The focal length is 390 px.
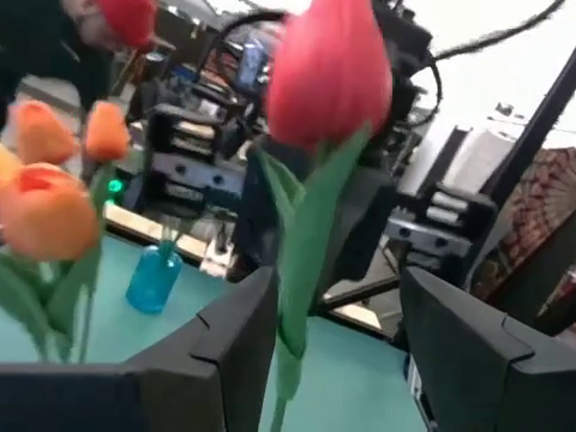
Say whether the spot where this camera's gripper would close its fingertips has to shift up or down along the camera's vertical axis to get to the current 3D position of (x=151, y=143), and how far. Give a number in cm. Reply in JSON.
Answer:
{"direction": "up", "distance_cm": 5.6}

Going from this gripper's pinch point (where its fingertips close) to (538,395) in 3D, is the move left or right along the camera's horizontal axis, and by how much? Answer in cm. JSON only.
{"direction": "right", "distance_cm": 1.9}

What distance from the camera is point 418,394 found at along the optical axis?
2.300 ft

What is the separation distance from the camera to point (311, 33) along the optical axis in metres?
0.103

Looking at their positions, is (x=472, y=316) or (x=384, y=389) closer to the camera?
(x=472, y=316)

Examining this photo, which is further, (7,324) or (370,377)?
(370,377)

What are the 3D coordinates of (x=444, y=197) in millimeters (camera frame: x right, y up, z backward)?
(81, 10, -197)

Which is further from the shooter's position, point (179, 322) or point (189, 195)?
point (179, 322)

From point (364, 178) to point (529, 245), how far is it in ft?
9.454

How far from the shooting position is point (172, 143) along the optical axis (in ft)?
0.661

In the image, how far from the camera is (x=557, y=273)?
2.472m

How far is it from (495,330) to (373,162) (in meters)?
0.138

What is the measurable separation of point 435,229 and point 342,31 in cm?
13.4

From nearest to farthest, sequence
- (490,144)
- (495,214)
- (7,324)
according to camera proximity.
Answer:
(495,214) < (7,324) < (490,144)

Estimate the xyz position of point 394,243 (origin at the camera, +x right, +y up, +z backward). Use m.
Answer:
(0.056, -0.014, -0.203)

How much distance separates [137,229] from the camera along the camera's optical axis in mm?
791

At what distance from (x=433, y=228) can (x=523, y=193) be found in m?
3.105

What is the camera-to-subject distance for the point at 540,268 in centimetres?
251.4

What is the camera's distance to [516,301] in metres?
2.669

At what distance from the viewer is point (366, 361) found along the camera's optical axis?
727 millimetres

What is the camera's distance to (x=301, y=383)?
597 millimetres

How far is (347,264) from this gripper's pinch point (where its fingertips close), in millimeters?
63

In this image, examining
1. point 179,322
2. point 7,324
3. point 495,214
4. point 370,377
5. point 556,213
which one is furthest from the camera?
point 556,213

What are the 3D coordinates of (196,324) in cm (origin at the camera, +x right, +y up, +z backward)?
(-1.7, -2.0, -7.1)

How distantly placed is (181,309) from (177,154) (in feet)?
1.606

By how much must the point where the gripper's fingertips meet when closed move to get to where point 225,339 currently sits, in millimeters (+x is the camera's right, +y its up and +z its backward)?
(-26, -1, 44)

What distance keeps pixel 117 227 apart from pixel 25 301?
59.5cm
